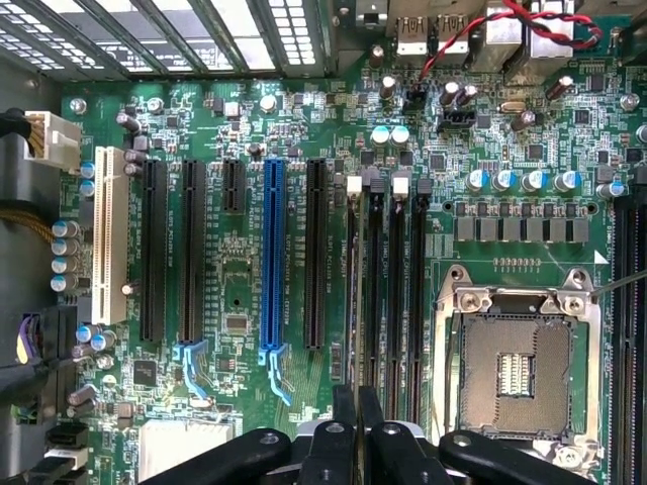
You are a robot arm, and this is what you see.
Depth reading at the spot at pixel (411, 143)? It's 19.3 centimetres away.
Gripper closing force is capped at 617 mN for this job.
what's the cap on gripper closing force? 617 mN
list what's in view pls motherboard, expansion slots, memory slots, CPU socket, cables, black gripper
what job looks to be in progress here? The gripper seems to be working at the memory slots, perhaps fitting or removing a module.
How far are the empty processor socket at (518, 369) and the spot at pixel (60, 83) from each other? Roughly 27.3 centimetres in a straight line.
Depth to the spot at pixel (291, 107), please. The spot at pixel (291, 107) sits about 19.8 centimetres away.
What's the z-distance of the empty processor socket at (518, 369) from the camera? About 18.8 centimetres from the camera.
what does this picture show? A black gripper is held over a green computer motherboard mounted inside a metal case.
